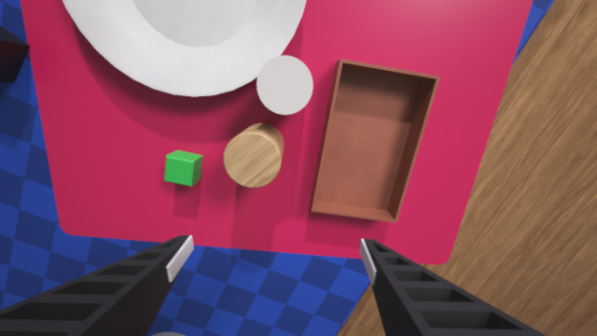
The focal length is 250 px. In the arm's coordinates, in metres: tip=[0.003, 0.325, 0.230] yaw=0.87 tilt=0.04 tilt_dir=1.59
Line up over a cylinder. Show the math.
Cylinder: at (255, 156)
Going straight down, the gripper lands at: (285, 164)
Offset right in the picture ≈ -0.021 m
Offset up in the picture ≈ 0.024 m
Picture right, in the arm's axes = (cos(yaw), sin(yaw)) = (cos(0.87), sin(0.87)) = (0.645, 0.764)
Picture up, in the arm's axes = (-sin(yaw), cos(yaw)) = (-0.764, 0.645)
Move = offset right * picture right + offset up * picture up = -0.021 * (0.645, 0.764) + 0.024 * (-0.764, 0.645) = (-0.032, -0.001) m
Goal = tip + move = (0.003, 0.325) + (-0.032, -0.001) = (-0.029, 0.324) m
Length of the move = sqrt((-0.032)^2 + (-0.001)^2) = 0.032 m
Lined up before the move (within 0.02 m)? 0.032 >= 0.02, so no
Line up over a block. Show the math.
Block: at (183, 168)
Going straight down, the gripper lands at: (285, 164)
Offset right in the picture ≈ -0.091 m
Offset up in the picture ≈ 0.003 m
Picture right, in the arm's axes = (cos(yaw), sin(yaw)) = (cos(0.87), sin(0.87)) = (0.645, 0.764)
Picture up, in the arm's axes = (-sin(yaw), cos(yaw)) = (-0.764, 0.645)
Move = offset right * picture right + offset up * picture up = -0.091 * (0.645, 0.764) + 0.003 * (-0.764, 0.645) = (-0.061, -0.068) m
Goal = tip + move = (0.003, 0.325) + (-0.061, -0.068) = (-0.058, 0.257) m
Length of the move = sqrt((-0.061)^2 + (-0.068)^2) = 0.091 m
Lined up before the move (within 0.02 m)? 0.091 >= 0.02, so no
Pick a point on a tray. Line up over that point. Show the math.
Tray: at (371, 139)
Going straight down, the gripper lands at: (285, 164)
Offset right in the picture ≈ 0.083 m
Offset up in the picture ≈ 0.028 m
Picture right, in the arm's axes = (cos(yaw), sin(yaw)) = (cos(0.87), sin(0.87)) = (0.645, 0.764)
Picture up, in the arm's axes = (-sin(yaw), cos(yaw)) = (-0.764, 0.645)
Move = offset right * picture right + offset up * picture up = 0.083 * (0.645, 0.764) + 0.028 * (-0.764, 0.645) = (0.032, 0.081) m
Goal = tip + move = (0.003, 0.325) + (0.032, 0.081) = (0.035, 0.406) m
Length of the move = sqrt(0.032^2 + 0.081^2) = 0.087 m
Lined up before the move (within 0.02 m)? 0.087 >= 0.02, so no
